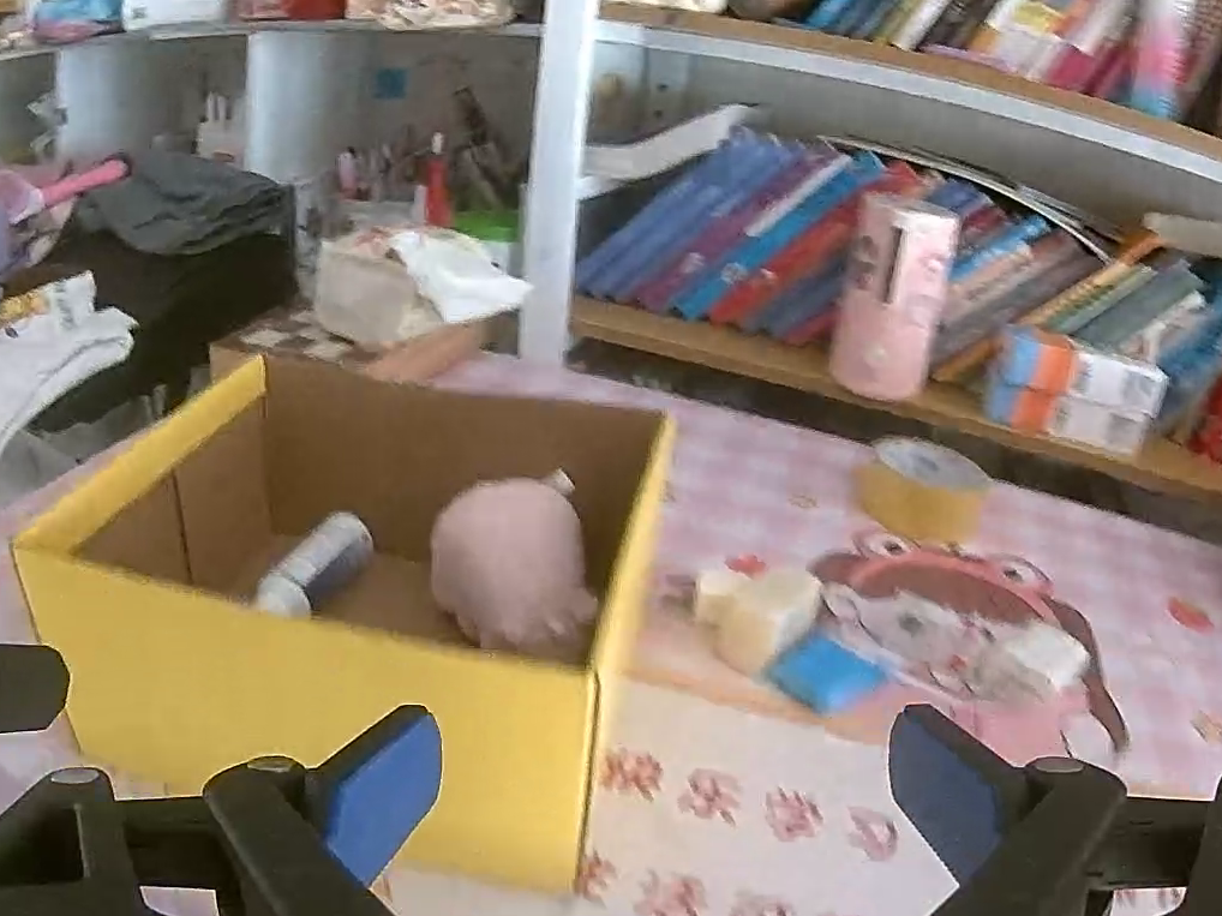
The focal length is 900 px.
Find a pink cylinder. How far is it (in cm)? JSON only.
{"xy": [900, 257], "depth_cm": 66.8}
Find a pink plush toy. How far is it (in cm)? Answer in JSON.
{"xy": [507, 544], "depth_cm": 41.9}
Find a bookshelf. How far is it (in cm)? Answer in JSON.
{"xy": [1167, 468], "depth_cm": 70.3}
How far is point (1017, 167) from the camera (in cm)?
82.8
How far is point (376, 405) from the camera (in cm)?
47.1
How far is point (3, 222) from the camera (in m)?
0.730
